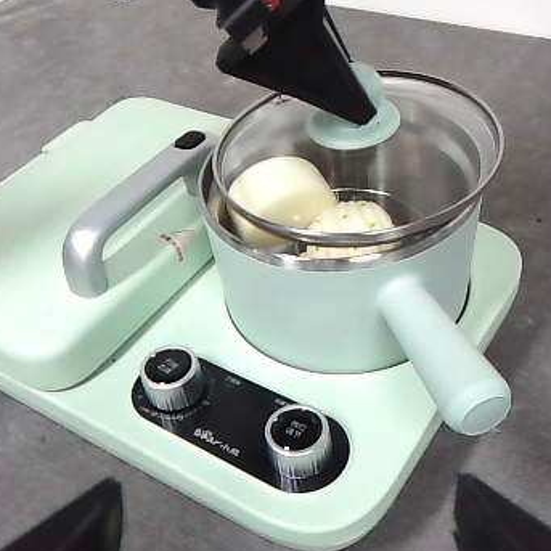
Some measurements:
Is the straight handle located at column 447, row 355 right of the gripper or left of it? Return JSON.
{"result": "right"}
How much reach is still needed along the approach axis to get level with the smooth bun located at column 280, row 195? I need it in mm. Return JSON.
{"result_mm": 310}
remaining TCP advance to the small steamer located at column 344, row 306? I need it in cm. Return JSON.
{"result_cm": 24.3}
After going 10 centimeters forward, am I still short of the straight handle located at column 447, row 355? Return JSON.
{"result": true}
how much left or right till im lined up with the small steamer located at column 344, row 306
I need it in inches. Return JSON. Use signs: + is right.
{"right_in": 1.2}
